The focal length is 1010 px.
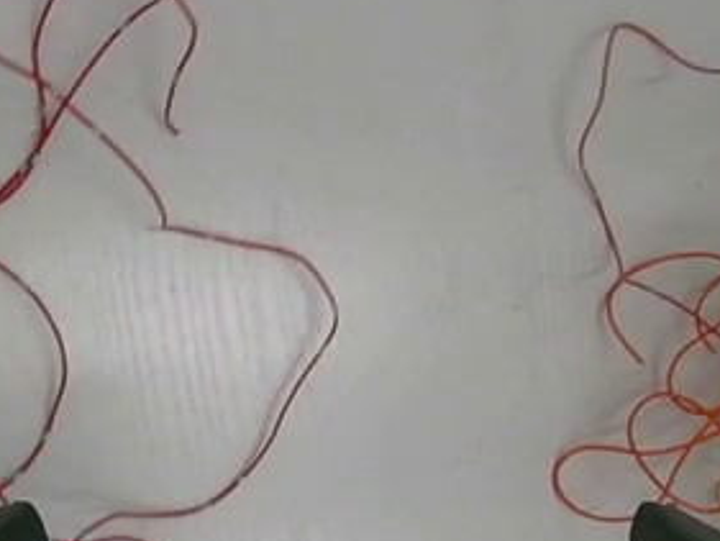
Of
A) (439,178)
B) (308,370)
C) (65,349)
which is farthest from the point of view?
(439,178)

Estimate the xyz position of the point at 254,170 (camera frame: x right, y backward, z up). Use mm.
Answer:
(-36, -330, 31)

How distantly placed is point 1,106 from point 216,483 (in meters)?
0.13

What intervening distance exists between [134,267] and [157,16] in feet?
0.26

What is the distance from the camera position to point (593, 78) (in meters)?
0.39

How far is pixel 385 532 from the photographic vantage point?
34.1 centimetres

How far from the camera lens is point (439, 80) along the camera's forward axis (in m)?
0.36

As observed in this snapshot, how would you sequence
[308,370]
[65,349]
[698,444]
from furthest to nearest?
[698,444] → [308,370] → [65,349]

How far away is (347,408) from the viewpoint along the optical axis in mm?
337

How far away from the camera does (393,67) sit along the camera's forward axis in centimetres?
35.4

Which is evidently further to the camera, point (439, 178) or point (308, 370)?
point (439, 178)

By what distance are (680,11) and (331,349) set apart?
199 mm

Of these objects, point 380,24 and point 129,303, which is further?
point 380,24

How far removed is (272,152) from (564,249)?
0.12m

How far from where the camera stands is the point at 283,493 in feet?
1.07

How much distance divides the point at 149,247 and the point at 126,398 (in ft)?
0.16

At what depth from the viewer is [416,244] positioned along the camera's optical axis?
13.90 inches

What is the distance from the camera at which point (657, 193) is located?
1.308 ft

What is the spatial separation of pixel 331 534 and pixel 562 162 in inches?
6.35

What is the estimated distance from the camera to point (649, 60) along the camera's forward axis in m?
0.40

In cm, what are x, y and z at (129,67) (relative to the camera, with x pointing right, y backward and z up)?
(-7.3, -31.4, 6.1)

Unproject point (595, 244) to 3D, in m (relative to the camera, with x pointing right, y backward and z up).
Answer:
(0.086, -0.384, 0.009)

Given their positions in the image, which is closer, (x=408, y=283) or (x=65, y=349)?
(x=65, y=349)
